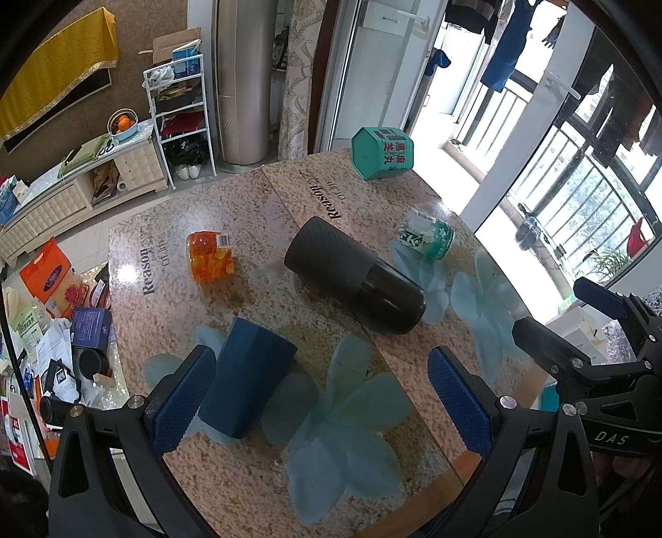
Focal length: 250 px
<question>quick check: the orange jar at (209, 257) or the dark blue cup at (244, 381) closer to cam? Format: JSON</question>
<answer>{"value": "dark blue cup"}</answer>
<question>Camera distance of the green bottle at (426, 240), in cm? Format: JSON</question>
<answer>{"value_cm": 36.0}</answer>
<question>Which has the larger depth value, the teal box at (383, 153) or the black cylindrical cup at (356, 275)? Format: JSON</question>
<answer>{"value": "teal box"}</answer>
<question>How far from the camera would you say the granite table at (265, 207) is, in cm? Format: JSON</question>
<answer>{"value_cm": 40.7}</answer>
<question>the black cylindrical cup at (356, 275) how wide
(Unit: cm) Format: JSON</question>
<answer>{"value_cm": 7.1}</answer>
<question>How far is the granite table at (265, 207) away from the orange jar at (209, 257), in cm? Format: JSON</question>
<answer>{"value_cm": 15.9}</answer>
